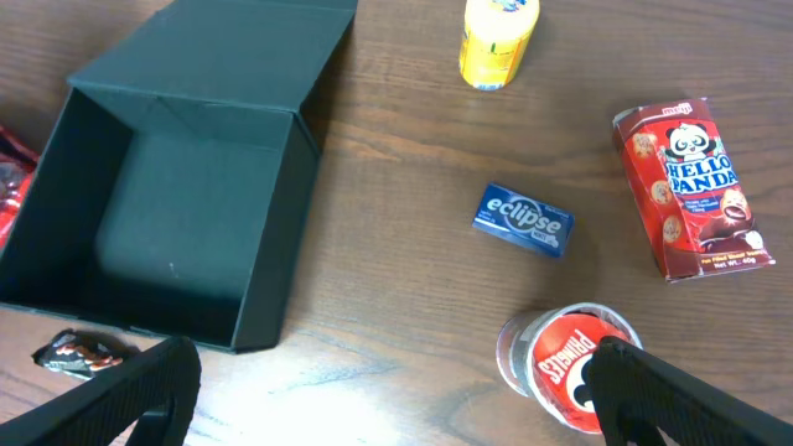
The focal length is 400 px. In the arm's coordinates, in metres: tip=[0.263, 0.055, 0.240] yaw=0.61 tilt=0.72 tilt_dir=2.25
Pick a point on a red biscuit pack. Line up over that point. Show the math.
Red biscuit pack: pixel (706, 240)
Where the gripper would land: (412, 350)
Error right in the picture ≈ 0.221 m
Error up in the picture ≈ 0.079 m
Picture right, in the arm's axes = (cos(yaw), sin(yaw)) = (cos(0.61), sin(0.61)) = (0.820, 0.573)
Picture up, in the arm's axes = (-sin(yaw), cos(yaw)) = (-0.573, 0.820)
Move = error right × picture right + error up × picture up = 0.221 × (0.820, 0.573) + 0.079 × (-0.573, 0.820) = (0.136, 0.191) m
New position = tip + move = (0.263, 0.055) + (0.136, 0.191) = (0.399, 0.246) m
Length of the move = √(0.136² + 0.191²) = 0.234 m
Lined up to begin with (within 0.02 m)? 0.234 ≥ 0.02, so no
